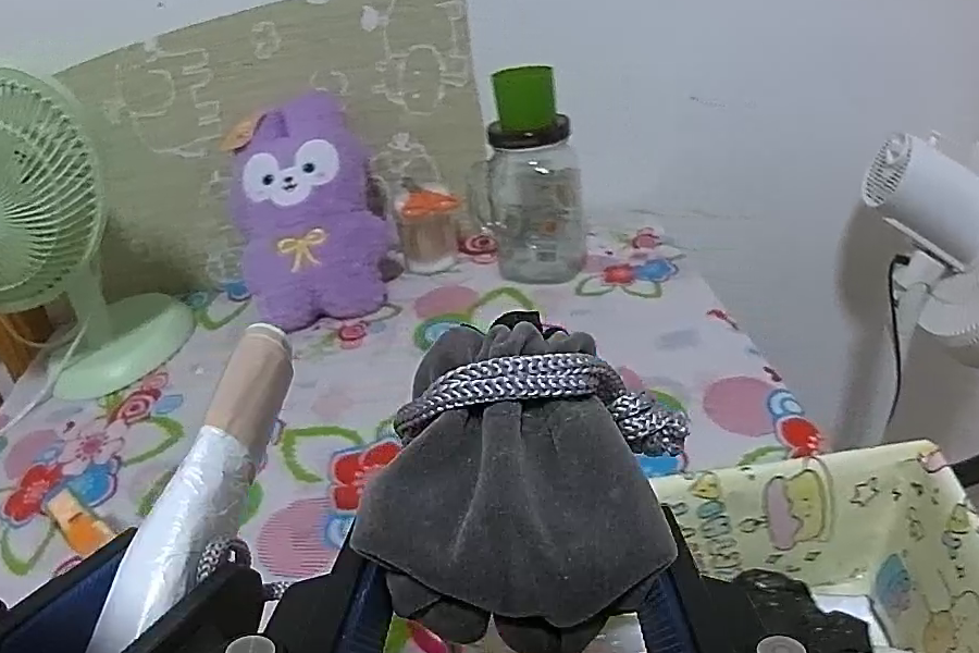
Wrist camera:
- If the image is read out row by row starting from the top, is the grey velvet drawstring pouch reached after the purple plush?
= yes
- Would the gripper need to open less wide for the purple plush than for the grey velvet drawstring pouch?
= no
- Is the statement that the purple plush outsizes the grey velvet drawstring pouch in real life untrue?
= no
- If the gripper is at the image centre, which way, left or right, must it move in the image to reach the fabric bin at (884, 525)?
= right
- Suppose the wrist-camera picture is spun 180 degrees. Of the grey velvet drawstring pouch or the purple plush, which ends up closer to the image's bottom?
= the purple plush
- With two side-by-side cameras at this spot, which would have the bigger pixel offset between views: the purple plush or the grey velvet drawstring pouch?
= the grey velvet drawstring pouch
